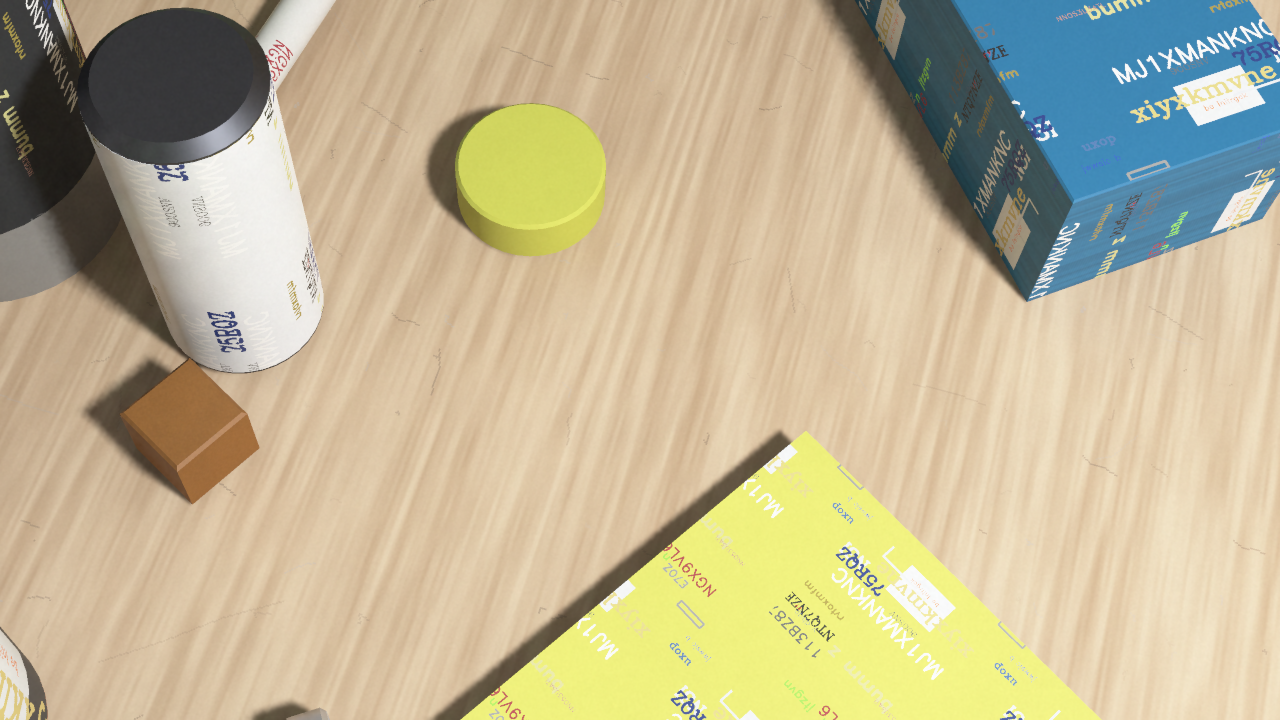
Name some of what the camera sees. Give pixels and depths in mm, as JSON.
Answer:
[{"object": "can", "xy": [205, 184], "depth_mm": 500}]

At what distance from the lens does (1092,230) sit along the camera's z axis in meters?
0.595

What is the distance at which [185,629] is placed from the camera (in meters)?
0.562

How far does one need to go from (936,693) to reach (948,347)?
0.128 meters

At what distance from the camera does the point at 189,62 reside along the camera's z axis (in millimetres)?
498

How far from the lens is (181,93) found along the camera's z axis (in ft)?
1.619

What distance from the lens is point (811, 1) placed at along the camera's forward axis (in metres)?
0.686

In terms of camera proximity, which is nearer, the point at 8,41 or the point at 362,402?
the point at 8,41

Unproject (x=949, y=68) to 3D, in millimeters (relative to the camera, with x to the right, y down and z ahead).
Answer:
(108, -101, 625)

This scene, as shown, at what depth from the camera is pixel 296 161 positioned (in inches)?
25.34

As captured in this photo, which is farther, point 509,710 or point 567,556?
point 567,556

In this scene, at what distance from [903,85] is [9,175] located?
31.7cm

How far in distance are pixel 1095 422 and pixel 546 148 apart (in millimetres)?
210

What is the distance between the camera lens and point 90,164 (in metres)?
0.593

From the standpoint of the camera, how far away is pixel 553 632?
56.7 centimetres

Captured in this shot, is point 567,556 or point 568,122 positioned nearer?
point 567,556

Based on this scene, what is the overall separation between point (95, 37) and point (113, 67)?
0.182 m

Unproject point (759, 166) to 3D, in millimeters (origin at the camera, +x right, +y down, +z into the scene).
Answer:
(43, -70, 650)
